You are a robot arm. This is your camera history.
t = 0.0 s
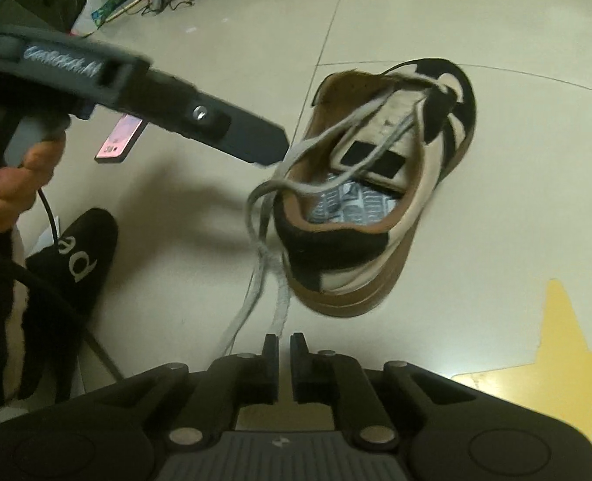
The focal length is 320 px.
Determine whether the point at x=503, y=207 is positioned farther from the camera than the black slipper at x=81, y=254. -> no
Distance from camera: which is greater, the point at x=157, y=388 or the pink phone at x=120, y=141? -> the pink phone at x=120, y=141
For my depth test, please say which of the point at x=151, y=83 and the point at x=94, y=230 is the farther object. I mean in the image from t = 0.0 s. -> the point at x=94, y=230
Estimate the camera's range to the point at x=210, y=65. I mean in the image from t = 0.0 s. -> 461 mm
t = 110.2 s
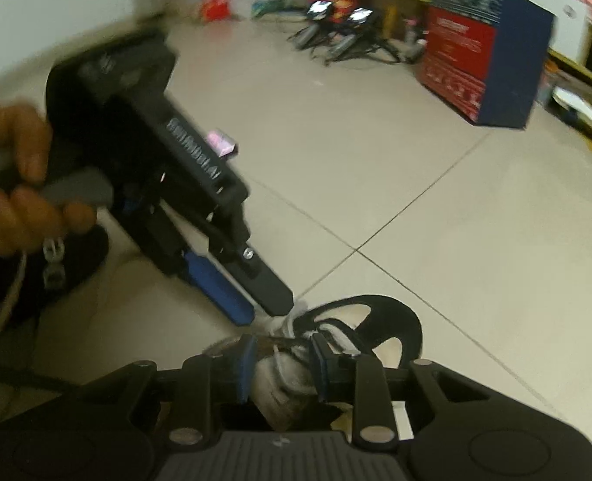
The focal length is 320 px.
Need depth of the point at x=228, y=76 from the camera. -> 709 mm
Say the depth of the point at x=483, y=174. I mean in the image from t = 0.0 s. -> 244 mm
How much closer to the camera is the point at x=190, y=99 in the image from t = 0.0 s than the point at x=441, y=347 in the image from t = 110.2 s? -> 138 mm
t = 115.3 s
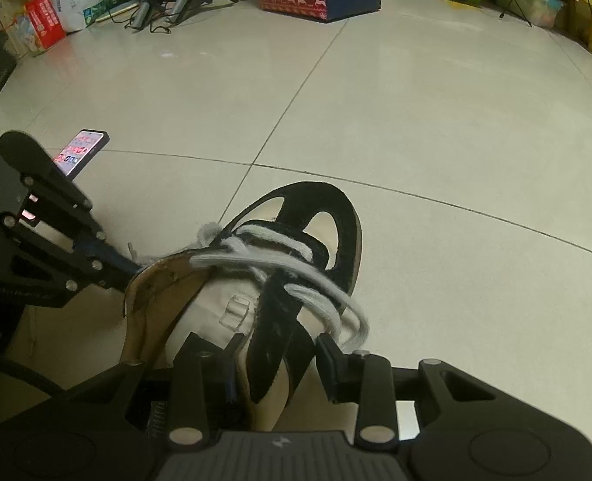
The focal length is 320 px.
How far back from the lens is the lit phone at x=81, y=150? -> 371 mm
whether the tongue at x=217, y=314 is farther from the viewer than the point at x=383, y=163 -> no
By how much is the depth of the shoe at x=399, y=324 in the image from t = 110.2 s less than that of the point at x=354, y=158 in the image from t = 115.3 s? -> 75 mm
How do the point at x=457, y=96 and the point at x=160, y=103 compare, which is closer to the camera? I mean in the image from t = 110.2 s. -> the point at x=160, y=103
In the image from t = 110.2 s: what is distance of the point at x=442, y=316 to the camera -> 289 mm
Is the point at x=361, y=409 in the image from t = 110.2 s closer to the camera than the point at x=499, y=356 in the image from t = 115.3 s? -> yes
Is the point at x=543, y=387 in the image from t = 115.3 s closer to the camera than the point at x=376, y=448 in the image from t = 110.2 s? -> no
